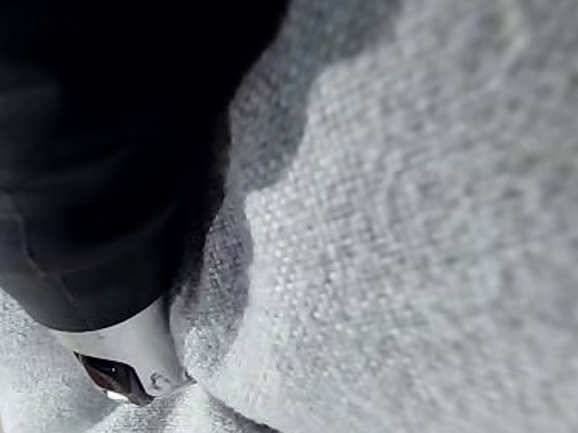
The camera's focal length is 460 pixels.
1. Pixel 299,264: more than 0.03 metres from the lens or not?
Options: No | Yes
Yes
